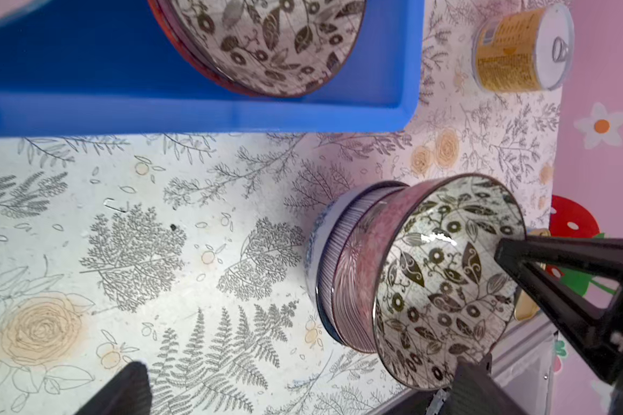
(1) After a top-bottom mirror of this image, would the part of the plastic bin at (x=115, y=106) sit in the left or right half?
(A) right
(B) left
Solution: B
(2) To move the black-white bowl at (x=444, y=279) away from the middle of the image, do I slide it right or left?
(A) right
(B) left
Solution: A
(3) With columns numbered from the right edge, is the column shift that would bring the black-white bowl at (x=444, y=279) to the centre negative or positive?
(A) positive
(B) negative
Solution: A
